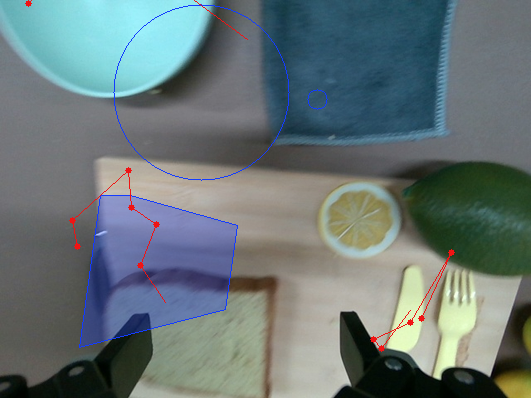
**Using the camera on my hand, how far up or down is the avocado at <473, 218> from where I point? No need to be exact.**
0.05 m up

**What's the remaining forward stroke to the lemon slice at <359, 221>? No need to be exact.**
0.07 m

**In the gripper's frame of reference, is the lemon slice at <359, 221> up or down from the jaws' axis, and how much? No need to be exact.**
0.04 m up

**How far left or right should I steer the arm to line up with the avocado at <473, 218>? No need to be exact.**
0.12 m to the right

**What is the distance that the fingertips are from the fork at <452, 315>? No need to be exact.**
0.17 m

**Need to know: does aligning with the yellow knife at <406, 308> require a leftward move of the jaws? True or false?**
False

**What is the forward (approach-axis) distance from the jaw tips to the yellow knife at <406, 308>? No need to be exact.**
0.08 m

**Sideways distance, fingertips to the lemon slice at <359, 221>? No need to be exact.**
0.08 m to the right

